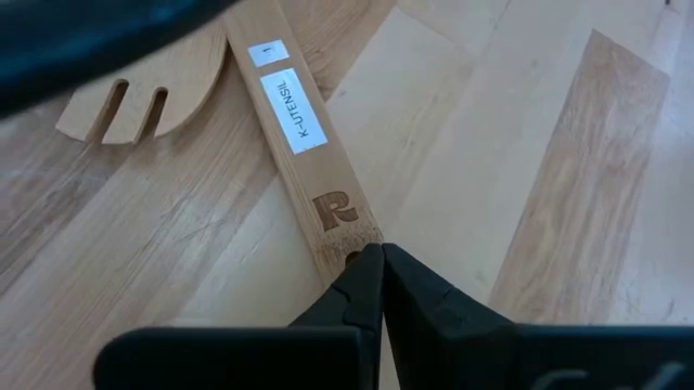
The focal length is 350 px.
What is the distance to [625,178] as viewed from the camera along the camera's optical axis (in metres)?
0.150

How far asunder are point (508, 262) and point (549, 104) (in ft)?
0.246

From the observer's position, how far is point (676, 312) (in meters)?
0.136

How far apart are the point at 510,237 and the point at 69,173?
15.1 centimetres

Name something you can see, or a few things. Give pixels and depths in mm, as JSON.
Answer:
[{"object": "labelled wooden handle", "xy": [298, 120], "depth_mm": 120}, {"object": "forked wooden spatula", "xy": [131, 91], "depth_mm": 115}]

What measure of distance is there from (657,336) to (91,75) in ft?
0.499

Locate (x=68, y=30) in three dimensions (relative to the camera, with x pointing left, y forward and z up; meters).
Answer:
(0.093, 0.115, 0.056)

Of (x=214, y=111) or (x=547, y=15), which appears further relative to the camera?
(x=547, y=15)

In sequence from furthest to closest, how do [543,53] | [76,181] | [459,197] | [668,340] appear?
[543,53], [459,197], [76,181], [668,340]

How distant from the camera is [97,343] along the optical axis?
3.86 inches

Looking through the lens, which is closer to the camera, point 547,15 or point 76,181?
point 76,181

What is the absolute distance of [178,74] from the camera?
119 millimetres

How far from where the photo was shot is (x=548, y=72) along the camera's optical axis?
15.7 centimetres

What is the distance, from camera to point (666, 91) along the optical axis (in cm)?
16.8

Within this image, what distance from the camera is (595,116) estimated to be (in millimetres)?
156

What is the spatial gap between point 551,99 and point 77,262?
0.187 meters

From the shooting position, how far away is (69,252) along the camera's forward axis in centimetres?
10.3

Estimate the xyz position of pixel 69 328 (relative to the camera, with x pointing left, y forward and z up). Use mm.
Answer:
(79, 98, -37)
